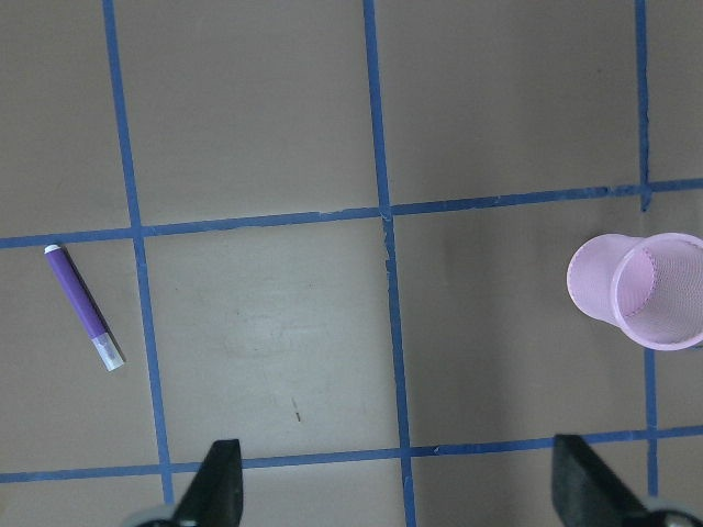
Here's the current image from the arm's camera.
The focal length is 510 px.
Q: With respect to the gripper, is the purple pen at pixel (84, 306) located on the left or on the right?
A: Pretty sure it's left.
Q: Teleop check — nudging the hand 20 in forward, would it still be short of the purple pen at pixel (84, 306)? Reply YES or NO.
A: NO.
